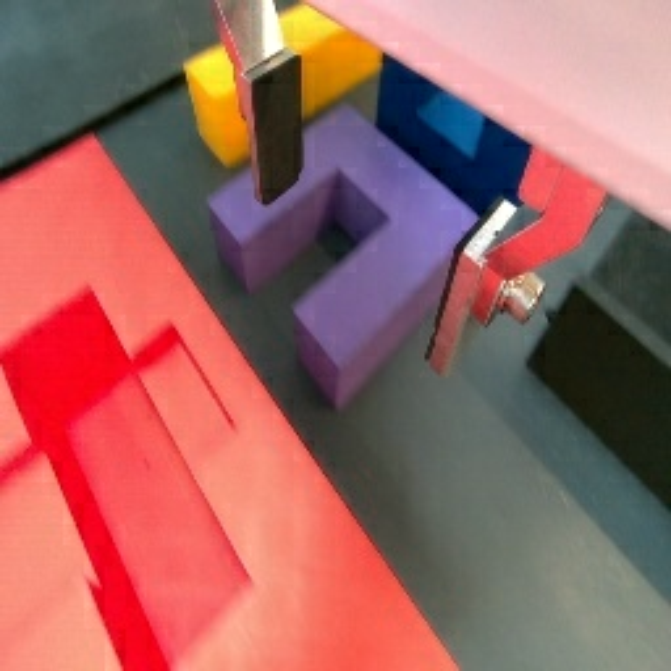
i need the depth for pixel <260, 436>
0.130 meters, roughly.

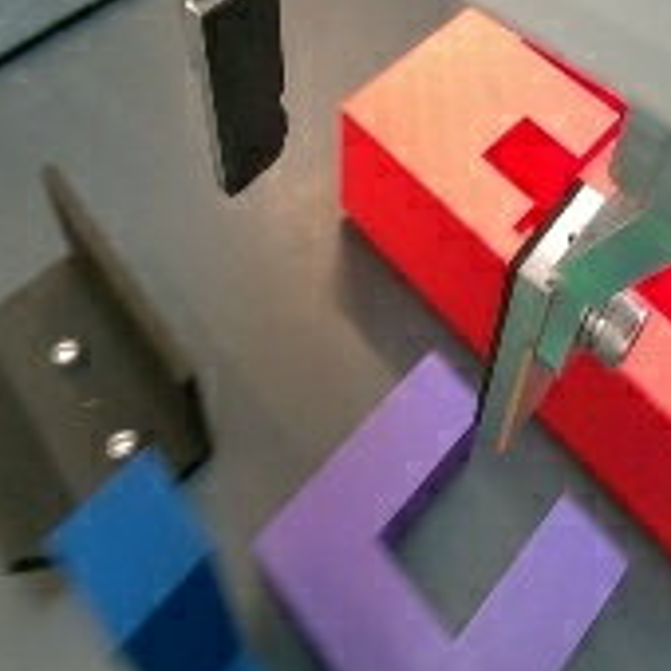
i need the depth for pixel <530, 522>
0.262 meters, roughly.

